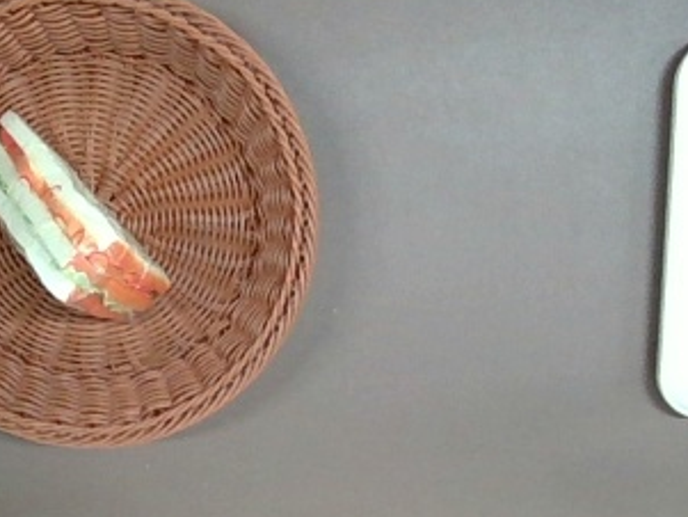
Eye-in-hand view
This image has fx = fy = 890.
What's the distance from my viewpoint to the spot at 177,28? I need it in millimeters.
560 mm

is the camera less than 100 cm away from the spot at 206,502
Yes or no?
yes

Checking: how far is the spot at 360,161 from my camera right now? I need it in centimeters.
63.1 cm

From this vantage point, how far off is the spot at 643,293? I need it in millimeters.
667 mm

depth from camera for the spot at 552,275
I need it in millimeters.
656 mm

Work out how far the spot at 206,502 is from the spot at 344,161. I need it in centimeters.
26.2 cm

